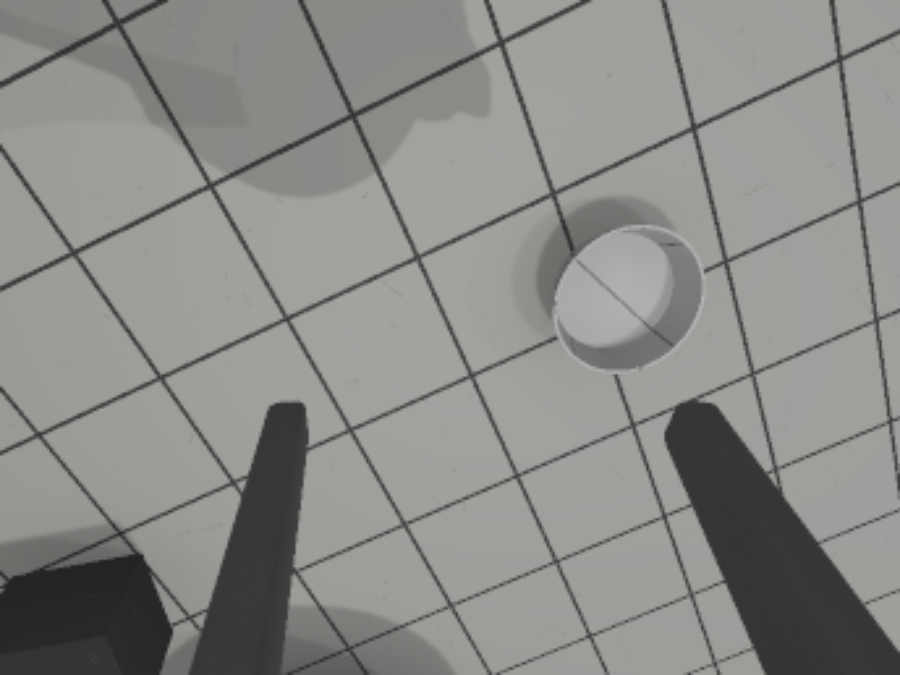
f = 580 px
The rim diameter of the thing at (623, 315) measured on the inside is 5.4 cm.
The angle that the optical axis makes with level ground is 66°.
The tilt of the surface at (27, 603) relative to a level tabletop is 90°.
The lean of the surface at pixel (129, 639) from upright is 0°.
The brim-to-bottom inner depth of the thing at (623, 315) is 1.2 cm.
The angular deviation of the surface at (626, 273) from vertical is 90°.
